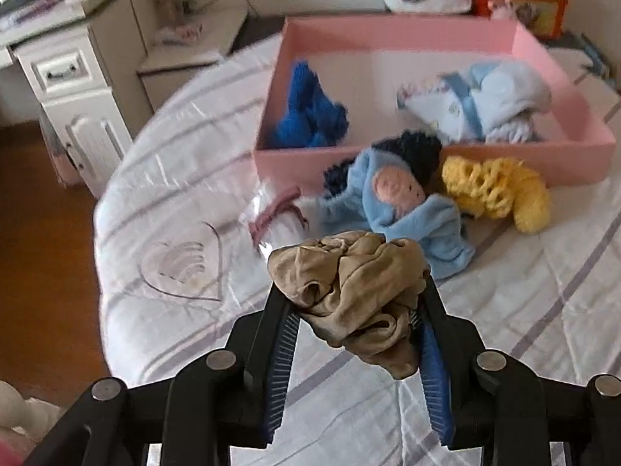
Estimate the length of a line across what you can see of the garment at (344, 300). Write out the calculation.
Actual size ≈ 3.3 cm
Opposite edges: (285, 295), (415, 308)
Apparent size = √((415 − 285)² + (308 − 295)²) = 131 px
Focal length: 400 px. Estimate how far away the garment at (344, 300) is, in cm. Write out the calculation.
Distance from the camera = focal length × actual size ÷ apparent size = 400 × 3.3 ÷ 131 = 10.1 cm
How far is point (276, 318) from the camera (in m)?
0.089
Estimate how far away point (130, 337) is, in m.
0.228
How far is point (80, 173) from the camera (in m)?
1.187
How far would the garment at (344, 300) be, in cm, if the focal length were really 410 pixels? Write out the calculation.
Distance from the camera = focal length × actual size ÷ apparent size = 410 × 3.3 ÷ 131 = 10.3 cm
